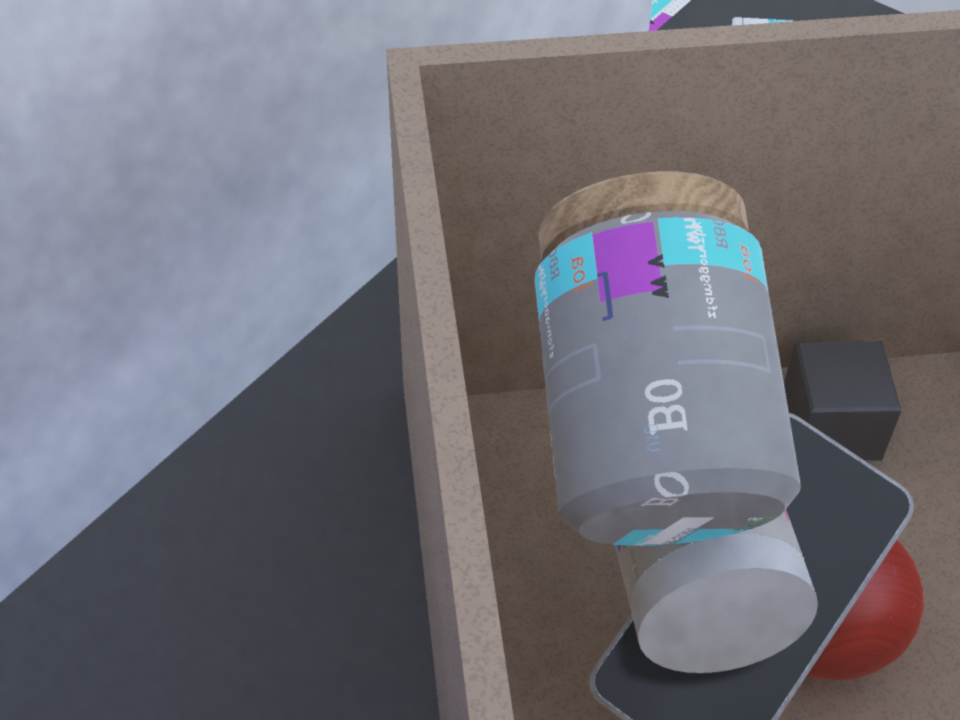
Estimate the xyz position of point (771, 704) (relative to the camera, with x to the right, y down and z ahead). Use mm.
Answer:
(116, 137, 562)

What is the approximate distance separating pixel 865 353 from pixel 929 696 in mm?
168

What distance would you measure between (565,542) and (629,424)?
0.805 feet

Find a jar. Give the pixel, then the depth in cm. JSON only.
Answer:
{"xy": [661, 363], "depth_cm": 44.4}

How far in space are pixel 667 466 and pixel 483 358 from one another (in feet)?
0.94

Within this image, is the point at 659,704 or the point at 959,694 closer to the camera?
the point at 659,704

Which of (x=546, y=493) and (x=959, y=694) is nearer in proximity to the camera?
(x=959, y=694)

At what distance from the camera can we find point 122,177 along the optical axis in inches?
27.67

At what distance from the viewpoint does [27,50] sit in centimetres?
61.2

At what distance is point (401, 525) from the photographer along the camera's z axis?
0.69 metres

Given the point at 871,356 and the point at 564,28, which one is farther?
the point at 564,28

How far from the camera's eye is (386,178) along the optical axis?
909 mm

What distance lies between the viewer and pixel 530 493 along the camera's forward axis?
69.5cm

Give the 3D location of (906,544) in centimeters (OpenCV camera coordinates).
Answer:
(20.5, 8.9, 67.8)

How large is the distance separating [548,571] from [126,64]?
1.022 feet

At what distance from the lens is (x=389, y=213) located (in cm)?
93.5

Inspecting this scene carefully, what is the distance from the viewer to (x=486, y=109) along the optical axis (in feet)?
1.92

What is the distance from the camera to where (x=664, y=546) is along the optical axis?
50.7 cm
